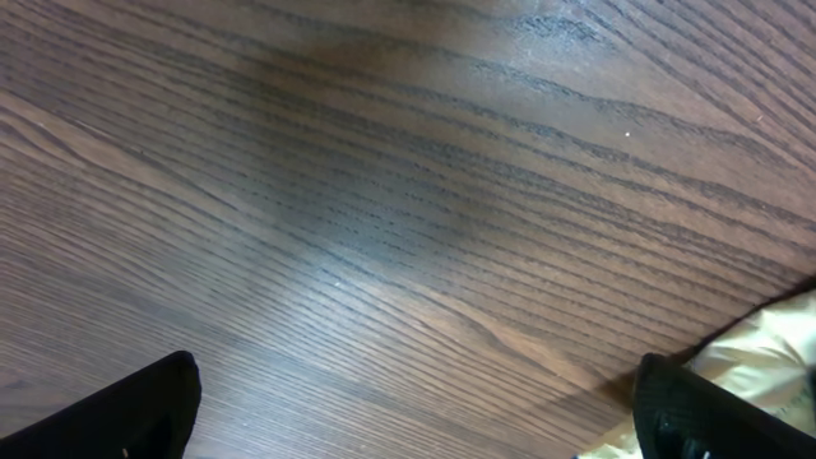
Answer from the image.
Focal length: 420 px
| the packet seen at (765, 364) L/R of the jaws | Right. |
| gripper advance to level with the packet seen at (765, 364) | 0.080 m. |
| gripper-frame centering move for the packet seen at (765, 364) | 0.173 m right / 0.073 m down. |
